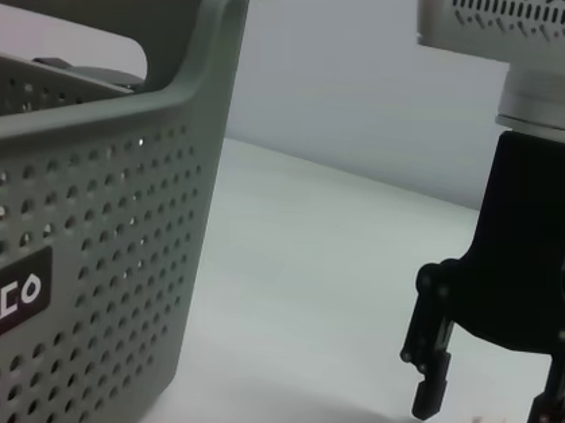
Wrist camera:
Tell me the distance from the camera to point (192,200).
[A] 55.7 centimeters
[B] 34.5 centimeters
[B]
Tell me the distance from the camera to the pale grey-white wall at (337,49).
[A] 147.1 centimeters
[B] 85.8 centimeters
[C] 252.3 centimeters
[B]
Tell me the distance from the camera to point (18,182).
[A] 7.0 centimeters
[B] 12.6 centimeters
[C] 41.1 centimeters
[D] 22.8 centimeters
[D]
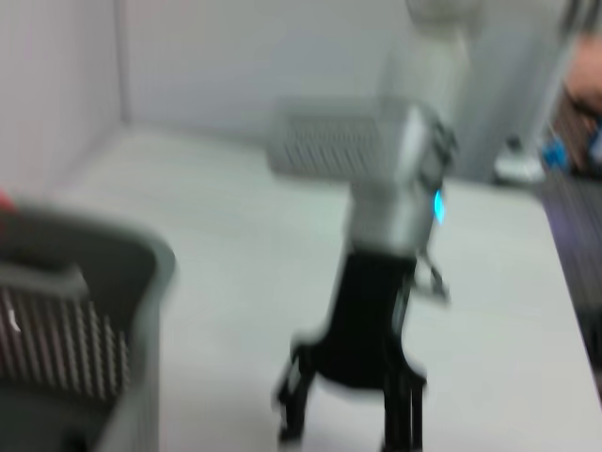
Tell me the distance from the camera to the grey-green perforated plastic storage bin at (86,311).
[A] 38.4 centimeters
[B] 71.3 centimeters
[A]
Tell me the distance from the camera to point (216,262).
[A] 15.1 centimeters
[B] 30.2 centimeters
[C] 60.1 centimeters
[C]
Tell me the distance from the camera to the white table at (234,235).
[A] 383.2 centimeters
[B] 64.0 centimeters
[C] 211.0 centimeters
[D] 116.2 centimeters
[B]
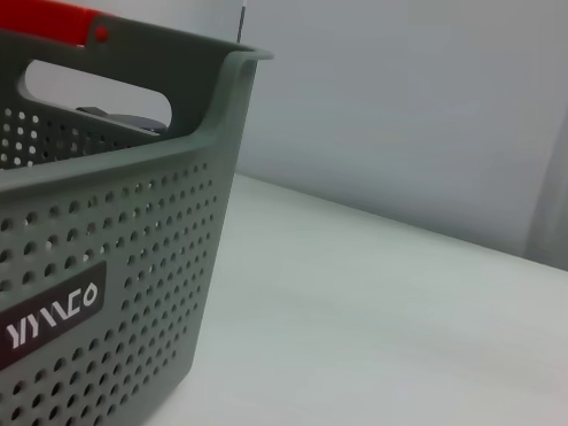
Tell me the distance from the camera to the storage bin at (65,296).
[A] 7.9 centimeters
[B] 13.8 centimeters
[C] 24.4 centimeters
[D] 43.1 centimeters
[C]
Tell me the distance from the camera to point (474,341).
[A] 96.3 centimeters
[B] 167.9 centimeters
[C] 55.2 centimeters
[C]
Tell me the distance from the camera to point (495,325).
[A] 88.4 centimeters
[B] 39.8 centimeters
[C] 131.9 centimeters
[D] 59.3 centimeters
[D]
